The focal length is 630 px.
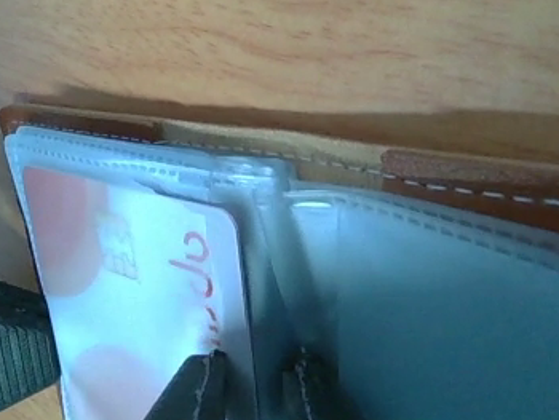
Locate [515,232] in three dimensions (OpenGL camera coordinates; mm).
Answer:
(25, -2, -68)

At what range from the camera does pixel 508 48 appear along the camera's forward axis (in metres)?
0.064

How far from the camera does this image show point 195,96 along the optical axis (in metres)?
0.097

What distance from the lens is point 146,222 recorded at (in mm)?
95

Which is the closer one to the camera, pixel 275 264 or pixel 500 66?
pixel 500 66

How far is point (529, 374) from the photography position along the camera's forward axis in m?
0.069

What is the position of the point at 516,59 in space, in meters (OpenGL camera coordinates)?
(0.024, 0.015, -0.064)

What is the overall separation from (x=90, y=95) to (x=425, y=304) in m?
0.075

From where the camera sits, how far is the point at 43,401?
179 millimetres

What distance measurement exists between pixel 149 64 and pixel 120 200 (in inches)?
0.92

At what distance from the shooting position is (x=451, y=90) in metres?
0.070

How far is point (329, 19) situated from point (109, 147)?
0.134ft

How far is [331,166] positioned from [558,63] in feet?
0.104

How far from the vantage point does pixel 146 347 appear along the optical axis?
105 mm

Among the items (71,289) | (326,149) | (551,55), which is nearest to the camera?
(551,55)

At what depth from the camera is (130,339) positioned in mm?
108

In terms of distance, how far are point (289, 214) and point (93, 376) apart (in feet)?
0.199

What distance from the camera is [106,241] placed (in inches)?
4.04

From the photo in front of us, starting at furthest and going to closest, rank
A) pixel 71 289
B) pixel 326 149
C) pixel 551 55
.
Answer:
pixel 71 289 → pixel 326 149 → pixel 551 55

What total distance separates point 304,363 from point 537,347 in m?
0.031

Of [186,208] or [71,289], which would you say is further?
[71,289]

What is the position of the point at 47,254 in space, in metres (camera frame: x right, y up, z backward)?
(-0.043, -0.008, -0.116)
